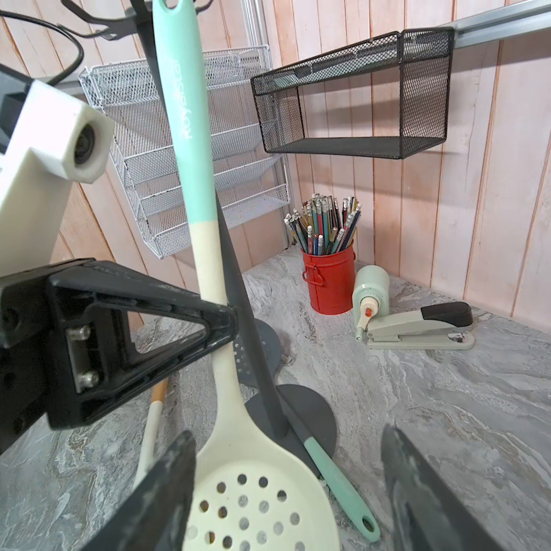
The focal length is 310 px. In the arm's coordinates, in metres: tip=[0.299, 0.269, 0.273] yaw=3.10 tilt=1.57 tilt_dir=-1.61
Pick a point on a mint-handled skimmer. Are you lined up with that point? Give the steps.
Mint-handled skimmer: pixel (260, 502)
Where the gripper would land if lowered vertically: below the image
Offset right in the image ~ -0.031 m
Offset up in the image ~ 0.029 m
Image right, in the arm's axes = (cos(yaw), sin(yaw)) = (cos(3.10), sin(3.10)) = (-0.999, 0.042)
Image up, in the arm's axes = (-sin(yaw), cos(yaw)) = (-0.042, -0.999)
Move = offset right * image right + offset up * image up = -0.031 * (-0.999, 0.042) + 0.029 * (-0.042, -0.999) = (0.030, -0.030) m
Target = tip + move = (0.299, 0.269) + (0.030, -0.030) = (0.329, 0.239) m
Length of the move = sqrt(0.030**2 + (-0.030)**2) = 0.042 m
Lined up (within 0.02 m)? 0.042 >= 0.02, so no
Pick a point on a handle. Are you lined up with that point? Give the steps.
Handle: pixel (351, 502)
Where the gripper would land if lowered vertically: below the image
Offset right in the image ~ 0.014 m
Offset up in the image ~ 0.119 m
Image right, in the arm's axes = (cos(yaw), sin(yaw)) = (cos(3.10), sin(3.10)) = (-0.999, 0.042)
Image up, in the arm's axes = (-sin(yaw), cos(yaw)) = (-0.042, -0.999)
Move = offset right * image right + offset up * image up = 0.014 * (-0.999, 0.042) + 0.119 * (-0.042, -0.999) = (-0.019, -0.118) m
Target = tip + move = (0.299, 0.269) + (-0.019, -0.118) = (0.280, 0.151) m
Length of the move = sqrt((-0.019)**2 + (-0.118)**2) = 0.120 m
Lined up (within 0.02 m)? 0.120 >= 0.02, so no
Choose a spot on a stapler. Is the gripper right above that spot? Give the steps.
Stapler: pixel (434, 328)
Where the gripper would land if lowered vertically: below the image
Offset right in the image ~ 0.168 m
Offset up in the image ~ 0.303 m
Image right, in the arm's axes = (cos(yaw), sin(yaw)) = (cos(3.10), sin(3.10)) = (-0.999, 0.042)
Image up, in the arm's axes = (-sin(yaw), cos(yaw)) = (-0.042, -0.999)
Move = offset right * image right + offset up * image up = 0.168 * (-0.999, 0.042) + 0.303 * (-0.042, -0.999) = (-0.181, -0.296) m
Target = tip + move = (0.299, 0.269) + (-0.181, -0.296) = (0.118, -0.027) m
Length of the move = sqrt((-0.181)**2 + (-0.296)**2) = 0.347 m
Lined up (within 0.02 m)? 0.347 >= 0.02, so no
